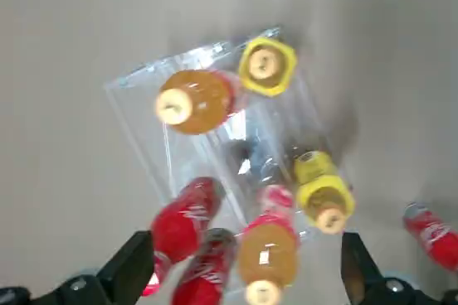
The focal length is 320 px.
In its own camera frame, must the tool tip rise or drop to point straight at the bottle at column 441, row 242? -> In the picture, down.
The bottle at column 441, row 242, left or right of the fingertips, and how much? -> It comes to 247 mm to the right.
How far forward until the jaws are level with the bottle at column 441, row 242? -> About 278 mm, forward only.
